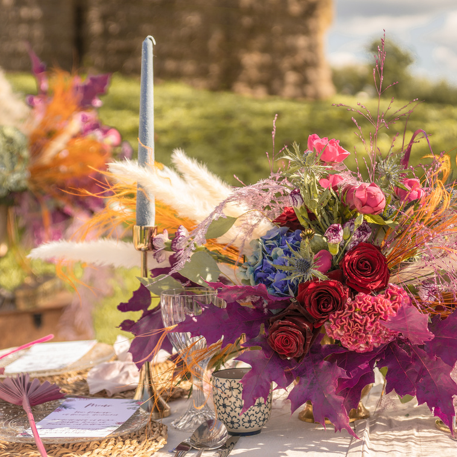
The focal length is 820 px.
Work out how far the crystal glass at pixel (190, 347) is from the camera's viewpoint. (Unit: m) -> roughly 1.153 m
Could you work out the distance between the menu card at pixel (85, 418) and the clear glass plate at pixel (18, 421) in m? -> roughly 0.095 m
How far off is the menu card at pixel (85, 418) from whoever took this picture in m? -> roughly 1.184 m
What's the camera's distance to the clear glass plate at pixel (18, 421) in m? -> roughly 1.178 m
Could you tell me how long the crystal glass at pixel (190, 347) is in the real world in m? -> roughly 0.200 m
